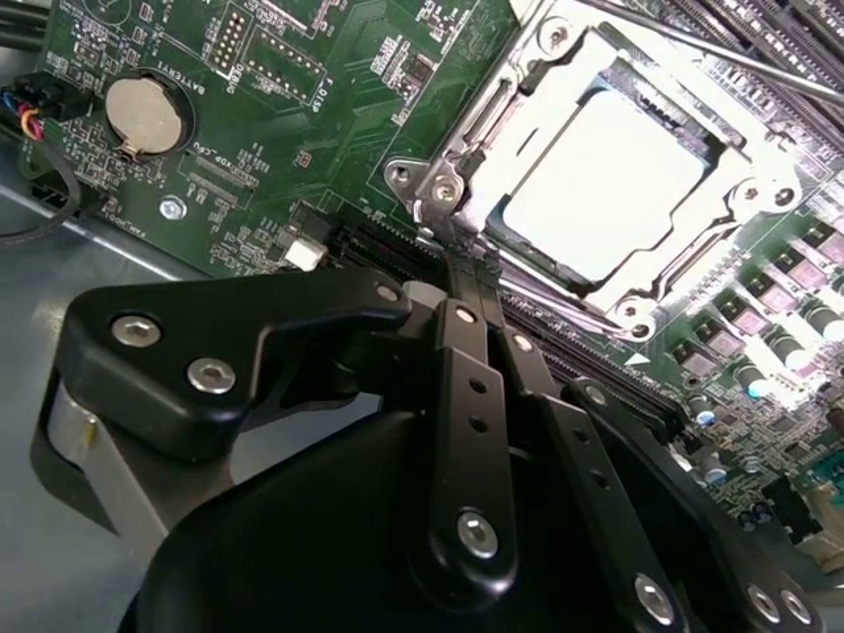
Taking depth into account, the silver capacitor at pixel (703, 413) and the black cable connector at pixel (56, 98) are 0.22 meters apart.
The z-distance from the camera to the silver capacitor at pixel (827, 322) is 0.16 meters.
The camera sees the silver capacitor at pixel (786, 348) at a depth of 0.17 meters.
